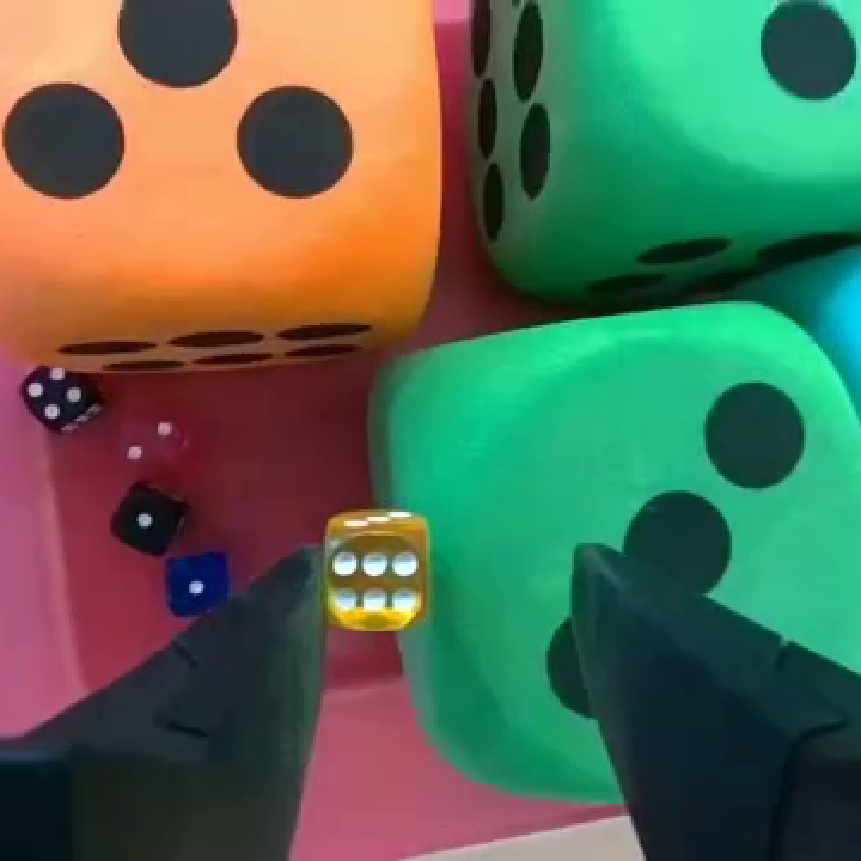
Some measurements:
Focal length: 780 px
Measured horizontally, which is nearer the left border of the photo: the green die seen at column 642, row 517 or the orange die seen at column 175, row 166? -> The orange die
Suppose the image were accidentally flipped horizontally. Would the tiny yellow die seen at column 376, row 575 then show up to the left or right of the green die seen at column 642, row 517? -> Right
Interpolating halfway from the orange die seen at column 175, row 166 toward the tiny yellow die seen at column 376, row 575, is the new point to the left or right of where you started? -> Right
